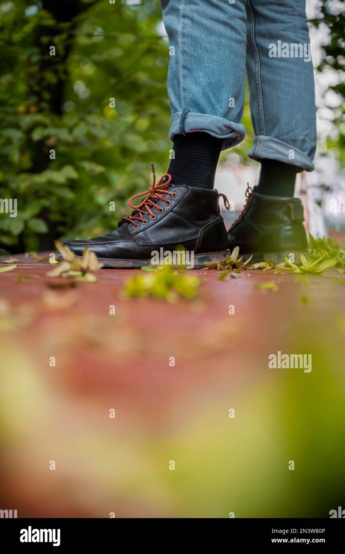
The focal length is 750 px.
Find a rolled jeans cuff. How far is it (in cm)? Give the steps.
Location: (207, 127)
Opposite edges: (171, 120), (245, 134)
Size in pixels = √((245 − 171)² + (134 − 120)²) = 75 px
Actual size ≈ 12.9 cm
Distance = focal length × actual size ÷ size in pixels = 750 × 12.9 ÷ 75 = 129.0 cm
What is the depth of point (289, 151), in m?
1.482
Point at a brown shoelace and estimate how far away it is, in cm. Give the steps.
Location: (148, 200)
Opposite edges: (132, 222), (170, 175)
Size in pixels = √((170 − 132)² + (222 − 175)²) = 60 px
Actual size ≈ 10.7 cm
Distance = focal length × actual size ÷ size in pixels = 750 × 10.7 ÷ 60 = 133.7 cm
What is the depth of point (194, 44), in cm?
128.8
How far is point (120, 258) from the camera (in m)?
1.276
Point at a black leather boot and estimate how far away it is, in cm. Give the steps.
Location: (164, 229)
Opposite edges: (72, 250), (221, 216)
Size in pixels = √((221 − 72)² + (250 − 216)²) = 153 px
Actual size ≈ 26.4 cm
Distance = focal length × actual size ÷ size in pixels = 750 × 26.4 ÷ 153 = 129.4 cm
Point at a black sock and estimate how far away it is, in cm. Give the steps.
Location: (195, 160)
Opposite edges: (185, 184), (205, 133)
Size in pixels = √((205 − 185)² + (184 − 133)²) = 55 px
Actual size ≈ 9.7 cm
Distance = focal length × actual size ÷ size in pixels = 750 × 9.7 ÷ 55 = 132.3 cm
